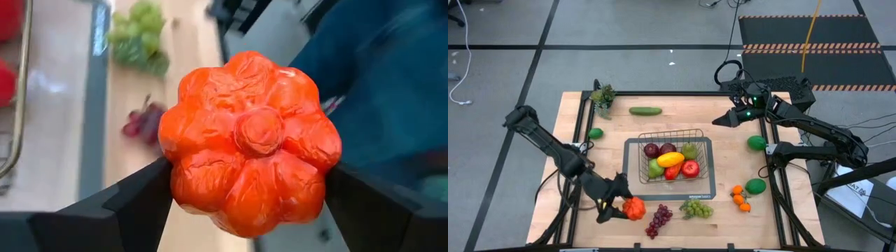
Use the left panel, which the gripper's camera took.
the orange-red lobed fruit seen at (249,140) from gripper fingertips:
3 centimeters
